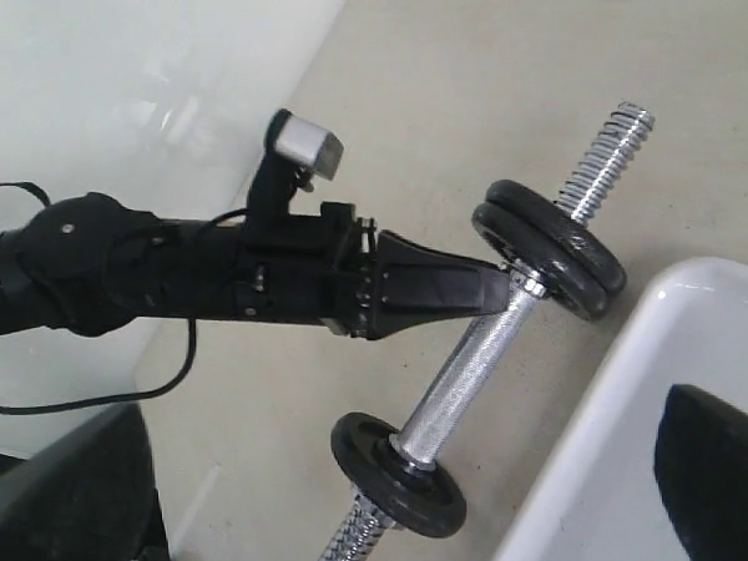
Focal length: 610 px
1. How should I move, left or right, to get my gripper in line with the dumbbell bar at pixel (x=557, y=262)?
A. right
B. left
A
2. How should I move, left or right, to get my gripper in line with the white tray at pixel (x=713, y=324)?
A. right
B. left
A
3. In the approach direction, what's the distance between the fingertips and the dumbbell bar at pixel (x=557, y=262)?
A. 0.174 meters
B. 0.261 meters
A
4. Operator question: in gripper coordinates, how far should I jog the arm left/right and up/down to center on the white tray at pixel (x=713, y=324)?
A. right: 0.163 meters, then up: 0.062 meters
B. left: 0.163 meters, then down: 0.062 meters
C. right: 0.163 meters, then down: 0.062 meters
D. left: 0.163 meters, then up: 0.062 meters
C
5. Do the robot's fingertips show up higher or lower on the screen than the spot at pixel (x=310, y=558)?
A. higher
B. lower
A
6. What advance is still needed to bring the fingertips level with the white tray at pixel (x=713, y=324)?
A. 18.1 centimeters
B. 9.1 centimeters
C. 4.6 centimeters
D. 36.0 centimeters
A
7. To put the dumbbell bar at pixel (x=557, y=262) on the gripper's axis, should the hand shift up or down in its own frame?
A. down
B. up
A
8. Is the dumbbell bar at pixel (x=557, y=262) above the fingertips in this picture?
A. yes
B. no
A
